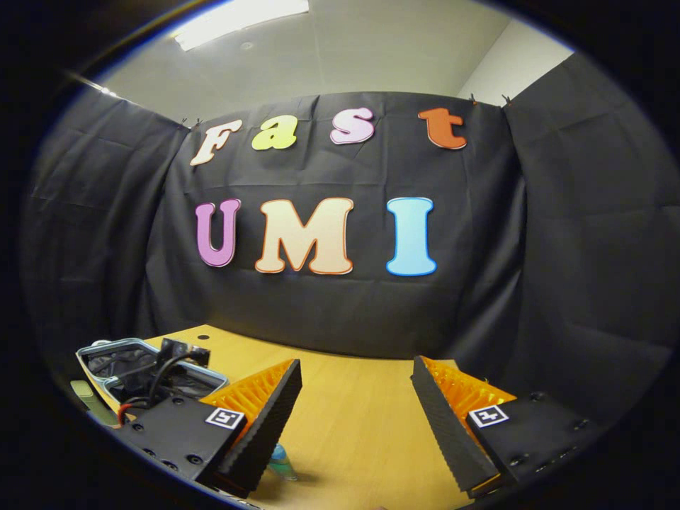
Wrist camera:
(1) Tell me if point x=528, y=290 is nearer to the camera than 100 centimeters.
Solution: Yes
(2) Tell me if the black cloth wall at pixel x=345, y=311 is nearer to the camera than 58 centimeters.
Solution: No
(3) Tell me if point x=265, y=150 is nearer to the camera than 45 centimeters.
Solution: No
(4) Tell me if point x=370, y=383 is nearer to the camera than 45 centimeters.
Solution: No
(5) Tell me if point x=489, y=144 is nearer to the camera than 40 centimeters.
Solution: No
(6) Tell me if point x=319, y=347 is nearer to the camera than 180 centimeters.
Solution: Yes
